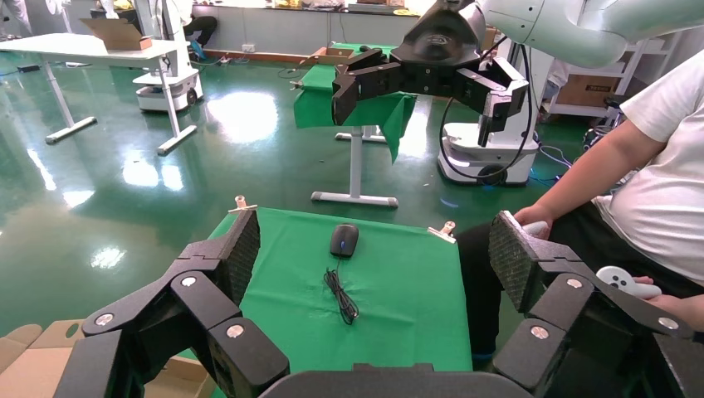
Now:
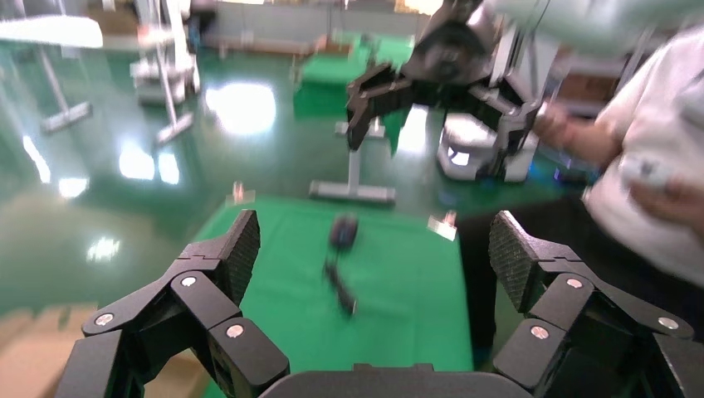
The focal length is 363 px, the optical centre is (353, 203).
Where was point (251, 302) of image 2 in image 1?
[253, 310]
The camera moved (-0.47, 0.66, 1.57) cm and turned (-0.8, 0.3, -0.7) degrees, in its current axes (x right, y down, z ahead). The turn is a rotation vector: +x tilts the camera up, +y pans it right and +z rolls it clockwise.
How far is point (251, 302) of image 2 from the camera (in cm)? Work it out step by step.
Same point in image 1: (253, 310)
Lens distortion: small
Without the rotation = (253, 310) rotated by (0.8, -0.3, 0.7) degrees = (250, 303)
Disparity in x = 250 − 251 = -1 px, too small to triangulate
Depth ≈ 65.7 cm
